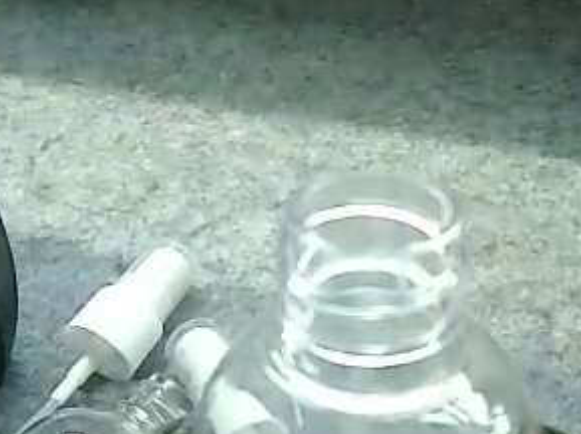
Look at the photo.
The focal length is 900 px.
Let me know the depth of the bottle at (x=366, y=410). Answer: 10.3 centimeters
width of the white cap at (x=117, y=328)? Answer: 1.9 centimeters
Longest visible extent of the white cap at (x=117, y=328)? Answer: 4.4 centimeters
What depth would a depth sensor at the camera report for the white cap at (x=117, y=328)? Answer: 24.8 centimeters
